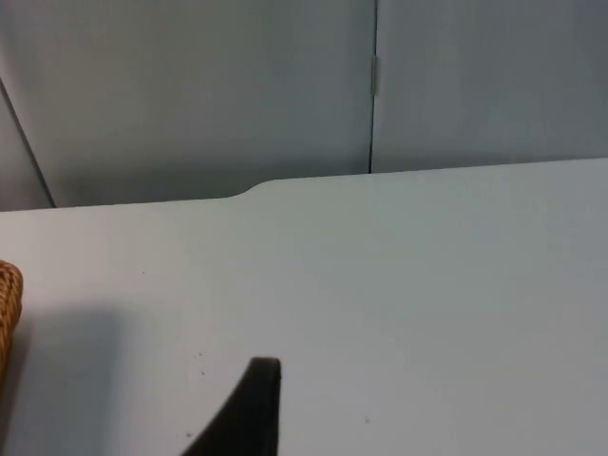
Does the surface at x=124, y=108 or the surface at x=520, y=306 sit farther from the camera?
=> the surface at x=124, y=108
What is the depth value of the surface at x=409, y=78?
=> 653 millimetres
How far does the surface at x=417, y=361 lie from the point of view of this shot?
=> 491 millimetres
hey which is further back, the surface at x=64, y=416 or the surface at x=217, y=101
=> the surface at x=217, y=101
